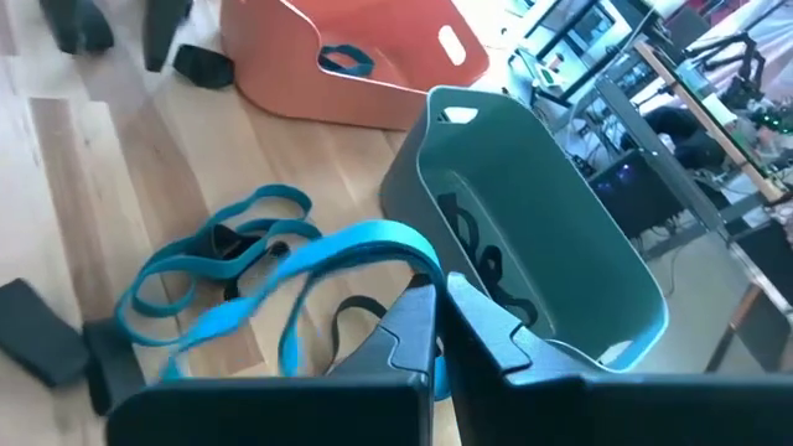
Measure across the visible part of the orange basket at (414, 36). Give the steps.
Physical size ≈ 27.2 cm
Opposite edges: (236, 65), (487, 65)
Size in the image = 487 - 236 = 251 px
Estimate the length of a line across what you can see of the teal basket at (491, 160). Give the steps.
Physical size ≈ 26.5 cm
Opposite edges: (416, 125), (654, 342)
Size in the image = √((654 - 416)² + (342 - 125)²) = 322 px
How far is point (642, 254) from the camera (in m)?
2.825
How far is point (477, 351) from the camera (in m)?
0.069
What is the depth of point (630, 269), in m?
0.399
